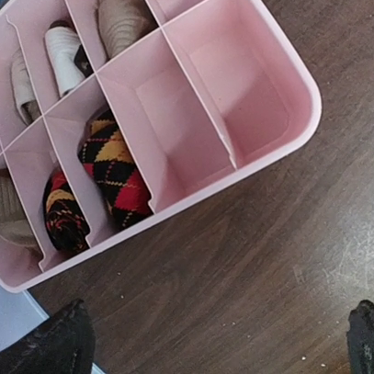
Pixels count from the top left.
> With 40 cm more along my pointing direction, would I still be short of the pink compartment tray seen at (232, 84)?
No.
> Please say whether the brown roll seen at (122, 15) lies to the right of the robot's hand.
No.
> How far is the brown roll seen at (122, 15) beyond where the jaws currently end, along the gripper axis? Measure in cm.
19.4 cm.
